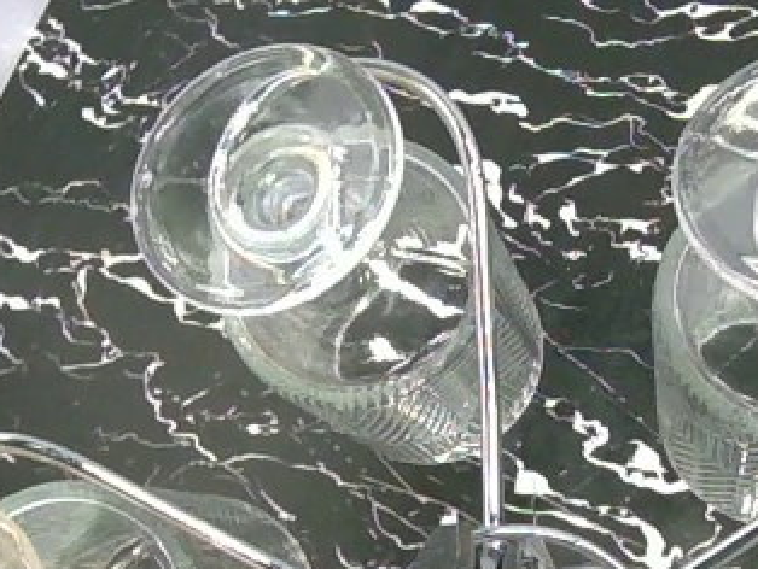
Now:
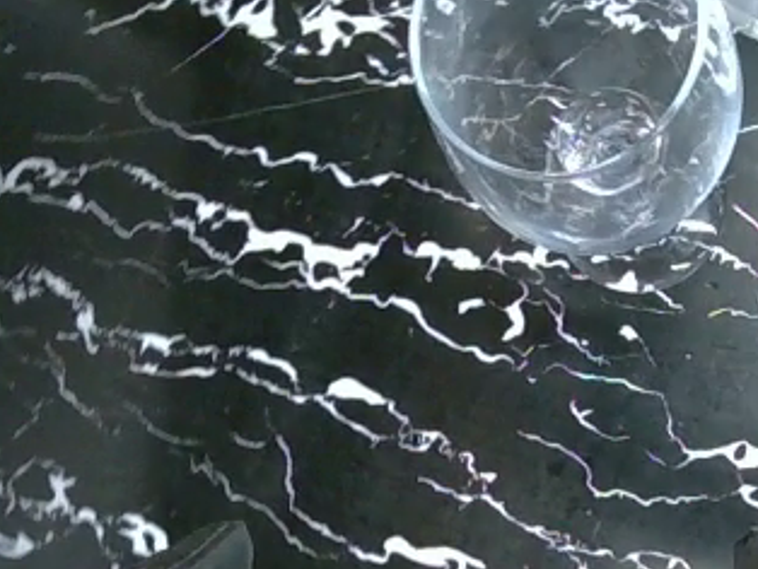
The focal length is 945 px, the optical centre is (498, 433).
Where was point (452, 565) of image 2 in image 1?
out of view
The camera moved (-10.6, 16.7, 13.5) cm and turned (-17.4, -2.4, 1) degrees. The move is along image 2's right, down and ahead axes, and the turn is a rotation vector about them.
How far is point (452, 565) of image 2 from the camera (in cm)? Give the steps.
Match in image 1: out of view, so can't triangulate
Estimated depth ≈ 40.8 cm
